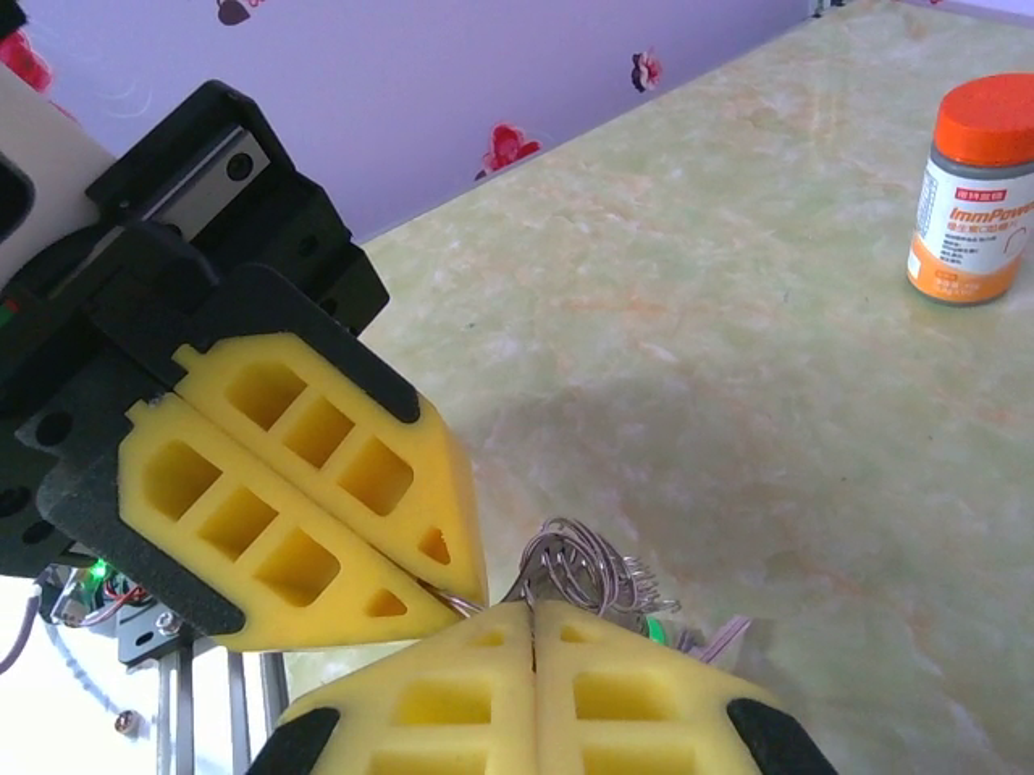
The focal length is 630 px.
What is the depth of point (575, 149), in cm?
59.7
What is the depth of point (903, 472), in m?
0.301
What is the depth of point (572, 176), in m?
0.565
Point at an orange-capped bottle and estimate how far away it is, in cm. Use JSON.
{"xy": [975, 222], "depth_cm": 31.2}
